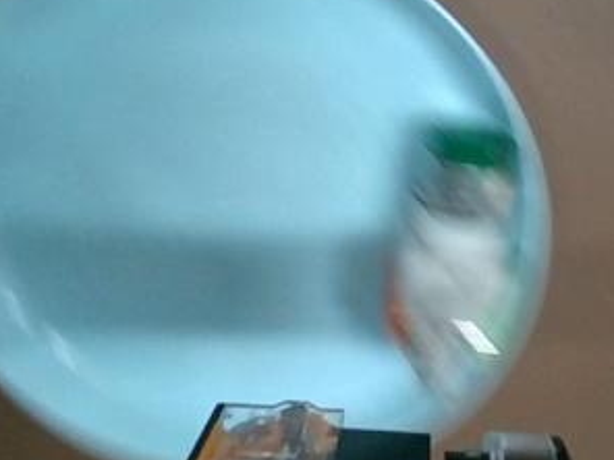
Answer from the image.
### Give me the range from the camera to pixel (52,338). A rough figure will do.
~28 centimetres.

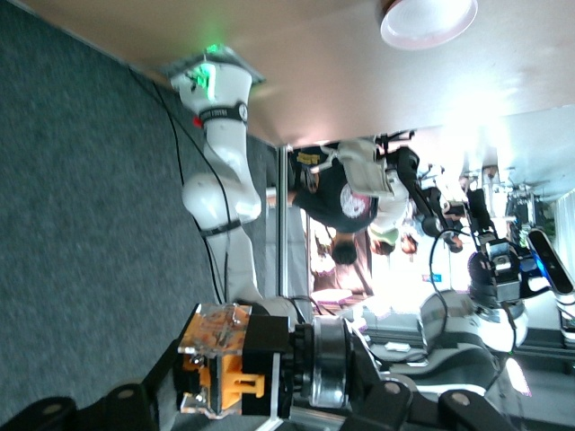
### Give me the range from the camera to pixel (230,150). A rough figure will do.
~87 centimetres.

